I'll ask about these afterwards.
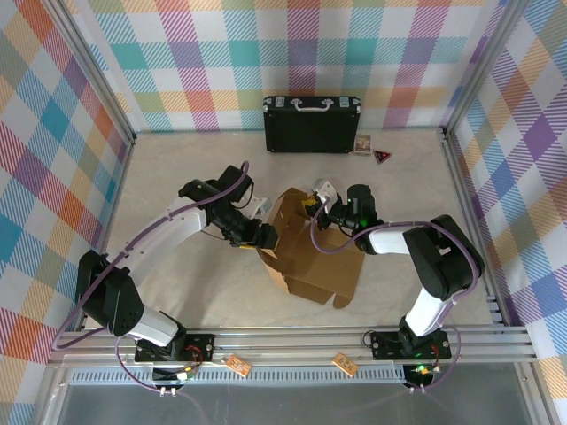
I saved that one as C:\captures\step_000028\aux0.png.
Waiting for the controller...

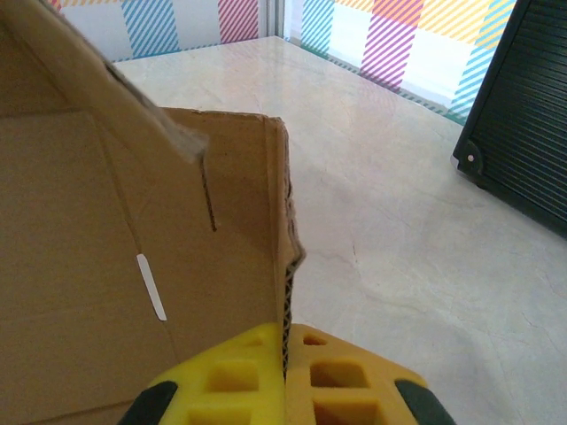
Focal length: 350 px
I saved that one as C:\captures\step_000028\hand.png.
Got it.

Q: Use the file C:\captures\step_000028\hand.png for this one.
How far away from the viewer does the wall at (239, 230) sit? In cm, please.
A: 10.5 centimetres
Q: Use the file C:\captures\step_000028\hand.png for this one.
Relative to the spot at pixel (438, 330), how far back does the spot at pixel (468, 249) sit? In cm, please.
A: 5.3 centimetres
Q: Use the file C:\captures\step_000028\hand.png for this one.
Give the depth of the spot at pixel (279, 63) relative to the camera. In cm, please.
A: 57.8 centimetres
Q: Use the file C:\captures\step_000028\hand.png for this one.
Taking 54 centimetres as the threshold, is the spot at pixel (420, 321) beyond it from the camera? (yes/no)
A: no
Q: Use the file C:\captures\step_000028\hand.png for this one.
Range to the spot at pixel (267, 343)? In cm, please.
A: 8.0 centimetres
